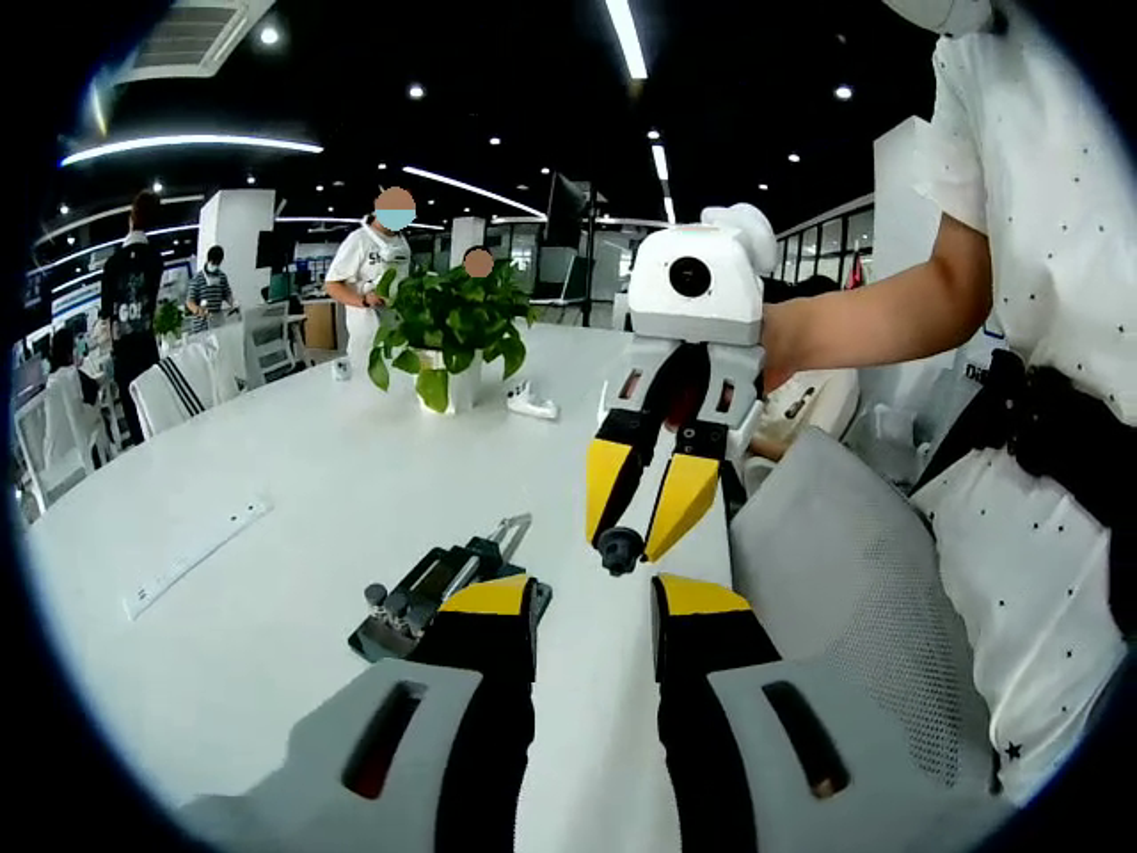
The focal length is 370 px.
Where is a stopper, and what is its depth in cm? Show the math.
Pixel: (620, 553)
Edges: (601, 558), (642, 540)
Span in the image = sqrt((642 - 601)^2 + (558 - 540)^2) = 45 px
True span: about 1.8 cm
Distance from the camera = focal length * true span / span in the image = 370 * 1.8 / 45 = 14.8 cm
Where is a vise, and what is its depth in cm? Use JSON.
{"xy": [434, 594], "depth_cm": 24.8}
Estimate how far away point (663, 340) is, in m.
0.213
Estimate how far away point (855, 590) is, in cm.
21.3
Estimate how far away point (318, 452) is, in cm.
48.7
